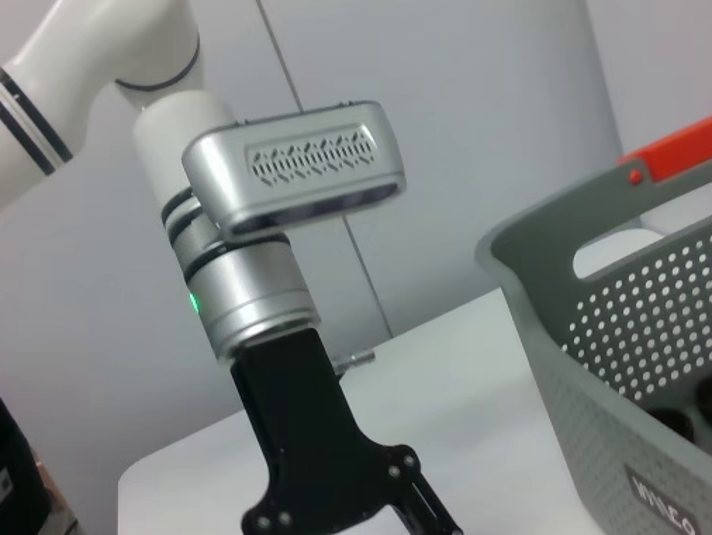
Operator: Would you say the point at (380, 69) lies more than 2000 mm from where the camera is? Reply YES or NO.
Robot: NO.
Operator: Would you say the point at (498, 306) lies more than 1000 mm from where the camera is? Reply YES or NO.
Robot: NO.
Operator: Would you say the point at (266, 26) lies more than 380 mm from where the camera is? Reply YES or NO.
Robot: YES.
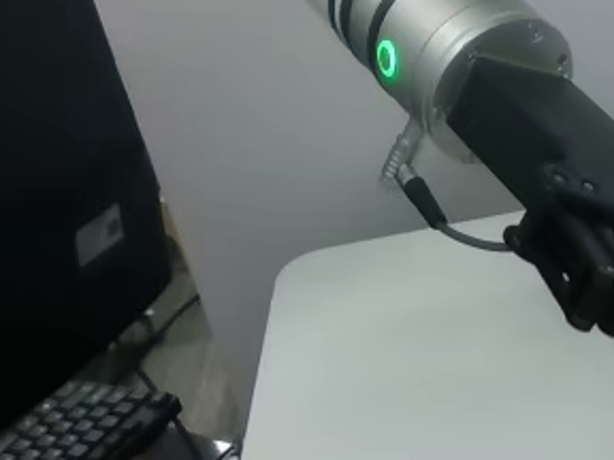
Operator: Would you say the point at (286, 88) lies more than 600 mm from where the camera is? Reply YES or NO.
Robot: YES.
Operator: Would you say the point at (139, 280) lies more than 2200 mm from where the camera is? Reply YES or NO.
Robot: NO.
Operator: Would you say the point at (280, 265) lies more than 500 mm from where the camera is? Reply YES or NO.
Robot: YES.
